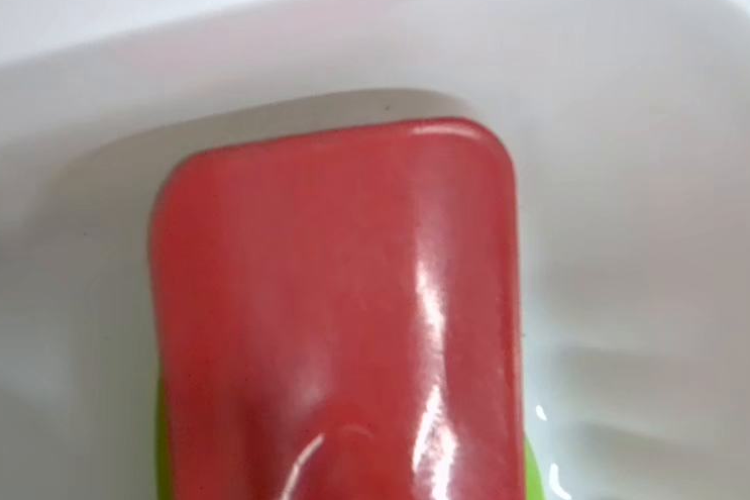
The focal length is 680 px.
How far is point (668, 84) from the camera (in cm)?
9.3
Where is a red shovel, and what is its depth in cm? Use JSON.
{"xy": [330, 243], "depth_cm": 9.8}
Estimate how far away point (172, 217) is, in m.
0.094
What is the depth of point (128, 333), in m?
0.115
